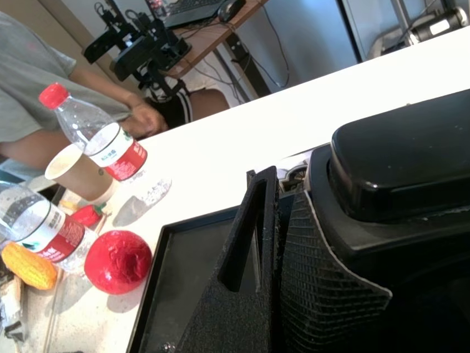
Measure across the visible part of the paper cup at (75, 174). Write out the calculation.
Real size ≈ 11.4 cm
Edges: (55, 157), (106, 200)
Apparent size = √((106 − 55)² + (200 − 157)²) = 67 px
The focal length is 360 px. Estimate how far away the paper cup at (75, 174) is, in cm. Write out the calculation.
Distance from the camera = focal length × real size / apparent size = 360 × 11.4 / 67 = 61.3 cm
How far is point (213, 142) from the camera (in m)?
0.60
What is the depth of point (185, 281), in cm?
43.9
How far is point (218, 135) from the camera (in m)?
0.60
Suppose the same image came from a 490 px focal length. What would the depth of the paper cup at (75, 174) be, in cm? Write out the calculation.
Distance from the camera = focal length × real size / apparent size = 490 × 11.4 / 67 = 83.4 cm
